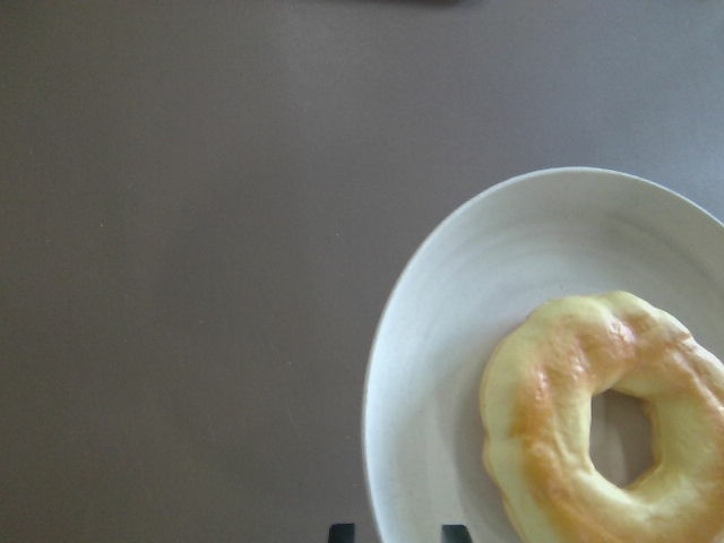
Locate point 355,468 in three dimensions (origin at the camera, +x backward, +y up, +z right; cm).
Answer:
(-28.4, -10.5, -0.4)

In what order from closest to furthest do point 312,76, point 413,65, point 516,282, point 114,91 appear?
point 516,282, point 114,91, point 312,76, point 413,65

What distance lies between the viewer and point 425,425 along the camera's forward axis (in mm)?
174

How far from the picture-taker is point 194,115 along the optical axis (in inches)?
11.14

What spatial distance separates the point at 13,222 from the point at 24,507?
0.13 metres

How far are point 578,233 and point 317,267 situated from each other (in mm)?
143

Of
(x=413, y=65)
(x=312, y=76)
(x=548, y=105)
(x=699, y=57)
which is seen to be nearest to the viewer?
(x=312, y=76)

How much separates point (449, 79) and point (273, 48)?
113mm

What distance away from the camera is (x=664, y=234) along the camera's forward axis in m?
0.21

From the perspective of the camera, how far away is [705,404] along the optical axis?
0.18 metres

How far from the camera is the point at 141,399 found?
0.26m

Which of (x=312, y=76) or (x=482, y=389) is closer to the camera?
(x=482, y=389)

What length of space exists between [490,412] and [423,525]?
0.138 feet

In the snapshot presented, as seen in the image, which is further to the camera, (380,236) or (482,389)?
(380,236)

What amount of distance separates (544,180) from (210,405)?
189 millimetres

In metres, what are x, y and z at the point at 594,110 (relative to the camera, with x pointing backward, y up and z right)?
(-0.372, 0.116, 0.164)

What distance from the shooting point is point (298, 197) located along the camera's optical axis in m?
0.29

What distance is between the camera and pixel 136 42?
0.913 feet

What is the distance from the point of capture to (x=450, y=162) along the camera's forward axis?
32.9cm

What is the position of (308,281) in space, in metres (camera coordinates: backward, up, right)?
(-0.290, -0.004, -0.030)

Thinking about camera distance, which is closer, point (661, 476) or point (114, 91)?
point (661, 476)

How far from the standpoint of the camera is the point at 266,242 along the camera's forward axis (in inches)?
11.25

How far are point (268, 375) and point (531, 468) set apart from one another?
0.15 metres
